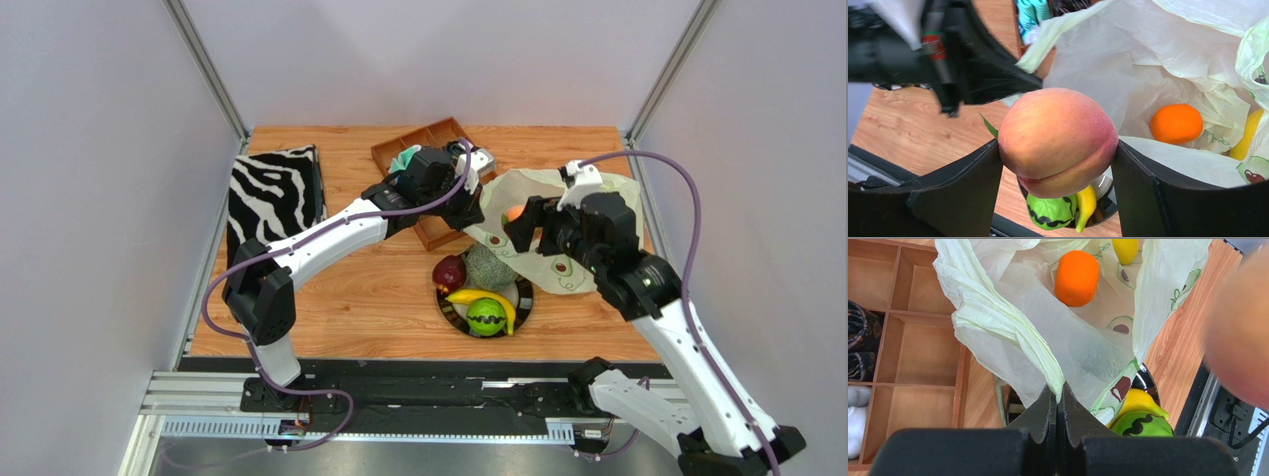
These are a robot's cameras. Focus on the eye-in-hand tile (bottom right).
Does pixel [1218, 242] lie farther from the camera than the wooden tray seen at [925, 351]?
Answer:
yes
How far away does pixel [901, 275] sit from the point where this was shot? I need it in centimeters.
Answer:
29 cm, roughly.
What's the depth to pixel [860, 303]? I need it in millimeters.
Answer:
Maybe 306 mm.
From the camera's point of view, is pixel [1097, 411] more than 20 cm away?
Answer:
no
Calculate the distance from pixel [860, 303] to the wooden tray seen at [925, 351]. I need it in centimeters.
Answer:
It comes to 10 cm.
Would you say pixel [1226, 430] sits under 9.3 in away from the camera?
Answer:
no
